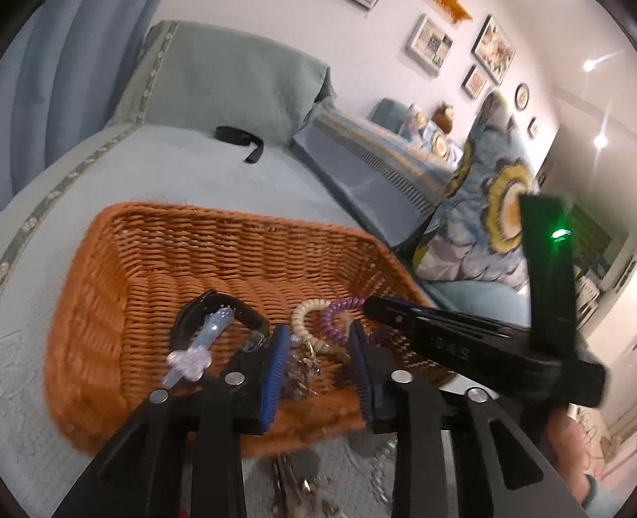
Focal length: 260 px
**Is the surface at x=355, y=416 in excess of 2 inches from the lens? Answer in JSON.**
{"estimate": true}

**Estimate the distance between the camera and the surface at x=299, y=73. [inches] Answer in JSON.**
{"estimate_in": 33.2}

**What's the distance between the surface at x=299, y=73 and the surface at x=268, y=54 (inches)? Answer in JSON.**
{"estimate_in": 6.3}

**How far is it from the surface at x=405, y=213 over to the surface at x=348, y=422 (inches)? Answer in JSON.**
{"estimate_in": 18.2}

**Tell me the distance between the surface at x=355, y=416 and the surface at x=305, y=231. [inches] Answer in JSON.**
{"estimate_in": 7.2}

**From the camera's point of view, how much farther is the surface at x=268, y=54 than the surface at x=405, y=213 (inches)? Answer in JSON.**
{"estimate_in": 9.7}

